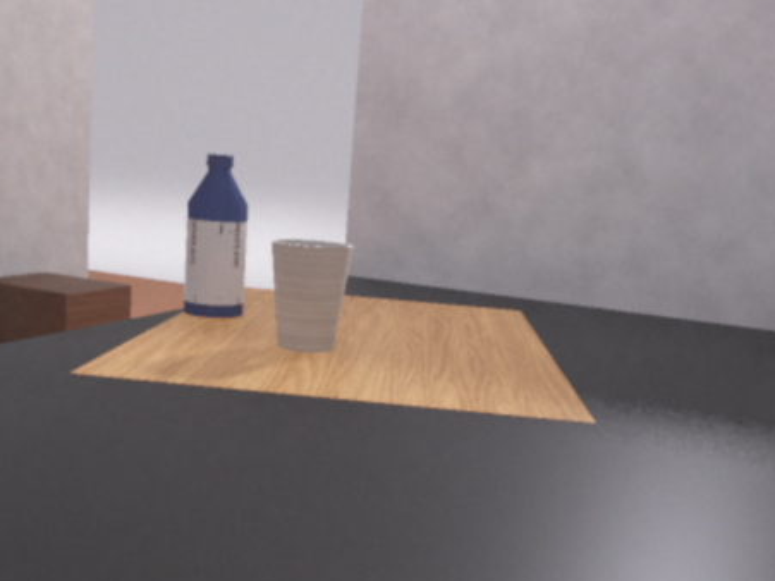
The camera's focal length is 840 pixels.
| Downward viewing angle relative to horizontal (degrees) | 8° |
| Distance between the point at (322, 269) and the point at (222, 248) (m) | 0.19 meters |
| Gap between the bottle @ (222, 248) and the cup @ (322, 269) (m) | 0.12 meters |
